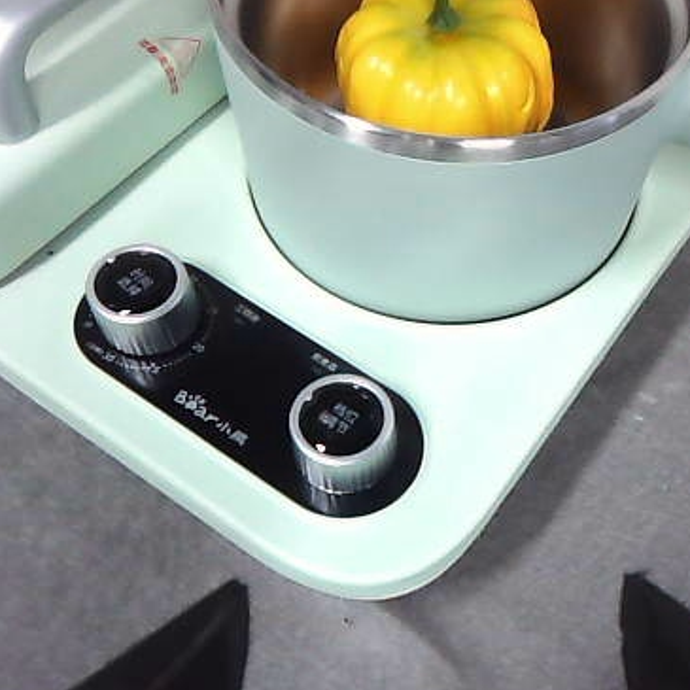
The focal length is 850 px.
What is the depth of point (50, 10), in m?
0.28
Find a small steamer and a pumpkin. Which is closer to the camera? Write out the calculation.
Small steamer: at (456, 214), depth ≈ 25.4 cm
Pumpkin: at (443, 55), depth ≈ 29.9 cm
Compare the depths: 25.4 < 29.9
Closer: small steamer
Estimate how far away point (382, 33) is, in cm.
30.4
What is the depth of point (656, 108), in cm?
25.2
